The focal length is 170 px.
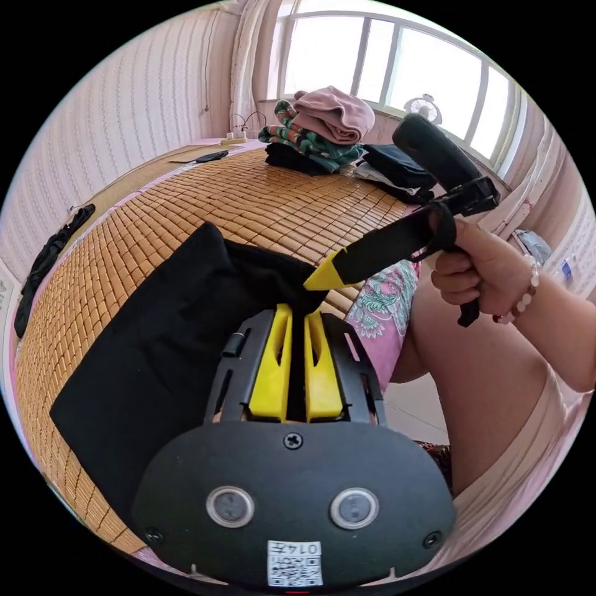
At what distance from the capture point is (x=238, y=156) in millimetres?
570

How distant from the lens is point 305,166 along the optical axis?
0.44m

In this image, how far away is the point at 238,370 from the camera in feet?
0.24

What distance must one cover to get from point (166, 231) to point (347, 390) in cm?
39.8

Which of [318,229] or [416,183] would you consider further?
[416,183]

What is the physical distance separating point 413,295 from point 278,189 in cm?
38.9

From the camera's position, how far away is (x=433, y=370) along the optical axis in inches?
7.97

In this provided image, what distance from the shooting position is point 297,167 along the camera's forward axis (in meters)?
0.46

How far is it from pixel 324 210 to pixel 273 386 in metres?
0.36

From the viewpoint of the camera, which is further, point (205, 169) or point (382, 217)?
point (205, 169)

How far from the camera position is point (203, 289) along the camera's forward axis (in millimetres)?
193

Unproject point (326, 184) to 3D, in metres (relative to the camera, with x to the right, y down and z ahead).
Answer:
(0.075, -0.341, 0.422)

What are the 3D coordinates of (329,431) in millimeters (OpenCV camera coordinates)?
(10, 41, 48)

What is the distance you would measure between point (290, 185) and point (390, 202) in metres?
0.29

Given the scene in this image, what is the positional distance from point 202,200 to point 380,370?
48.7 cm

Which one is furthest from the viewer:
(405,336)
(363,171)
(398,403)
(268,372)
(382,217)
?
(398,403)

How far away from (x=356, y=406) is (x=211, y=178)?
25.02 inches

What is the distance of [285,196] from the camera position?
1.163 ft

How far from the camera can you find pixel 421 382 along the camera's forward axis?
0.65 metres

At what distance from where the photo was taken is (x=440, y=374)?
0.19 m

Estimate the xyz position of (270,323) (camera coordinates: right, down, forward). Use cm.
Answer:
(-1.7, 1.1, 10.1)

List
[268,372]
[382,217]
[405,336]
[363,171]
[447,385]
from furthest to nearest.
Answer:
[363,171] > [382,217] > [405,336] > [447,385] > [268,372]

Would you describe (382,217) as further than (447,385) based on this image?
Yes
